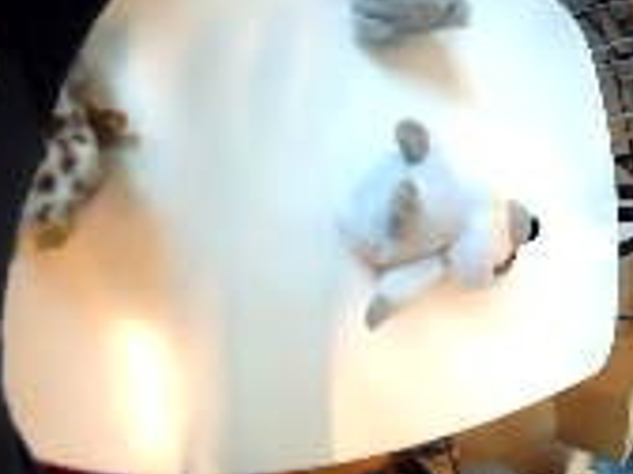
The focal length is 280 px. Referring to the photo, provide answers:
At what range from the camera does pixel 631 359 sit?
2.798 feet

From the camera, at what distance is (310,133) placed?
0.700 feet

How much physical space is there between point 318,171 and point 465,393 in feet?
0.760

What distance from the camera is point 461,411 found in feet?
0.676

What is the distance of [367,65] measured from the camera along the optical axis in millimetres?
235

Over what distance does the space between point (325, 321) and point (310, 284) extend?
0.029m

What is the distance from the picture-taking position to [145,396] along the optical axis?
0.162m

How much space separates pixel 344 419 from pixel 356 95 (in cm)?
25.6

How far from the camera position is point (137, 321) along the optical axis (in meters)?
0.168

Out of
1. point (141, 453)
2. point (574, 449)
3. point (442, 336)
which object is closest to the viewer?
point (141, 453)

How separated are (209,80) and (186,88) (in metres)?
0.017

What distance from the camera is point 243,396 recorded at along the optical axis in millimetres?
174

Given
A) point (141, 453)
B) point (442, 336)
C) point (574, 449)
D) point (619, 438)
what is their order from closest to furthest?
point (141, 453) → point (442, 336) → point (619, 438) → point (574, 449)

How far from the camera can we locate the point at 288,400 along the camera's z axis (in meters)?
0.179

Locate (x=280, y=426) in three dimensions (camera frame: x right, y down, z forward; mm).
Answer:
(-31, 132, 174)

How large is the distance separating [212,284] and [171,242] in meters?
0.039

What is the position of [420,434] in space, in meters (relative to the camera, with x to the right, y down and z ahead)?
(0.085, 0.170, 0.195)

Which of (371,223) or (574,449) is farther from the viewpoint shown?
(574,449)

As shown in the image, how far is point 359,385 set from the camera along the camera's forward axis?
0.627 feet

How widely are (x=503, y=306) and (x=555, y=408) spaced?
1.660 m

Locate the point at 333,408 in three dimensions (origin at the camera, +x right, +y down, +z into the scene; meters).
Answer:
(0.008, 0.124, 0.184)

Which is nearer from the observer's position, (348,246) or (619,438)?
(348,246)

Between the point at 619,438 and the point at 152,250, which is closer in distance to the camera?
the point at 152,250
